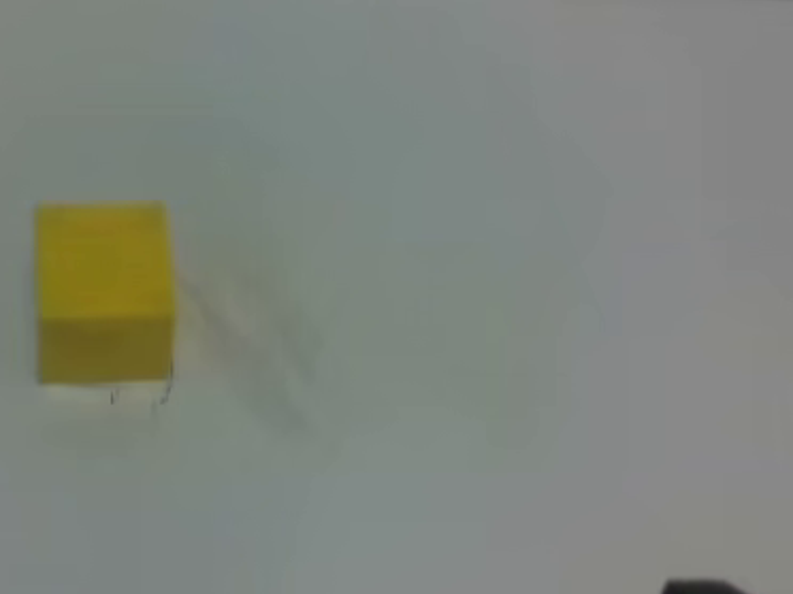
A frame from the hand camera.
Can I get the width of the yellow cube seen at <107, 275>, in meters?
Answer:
about 0.038 m
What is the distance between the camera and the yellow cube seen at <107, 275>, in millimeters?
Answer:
about 362 mm
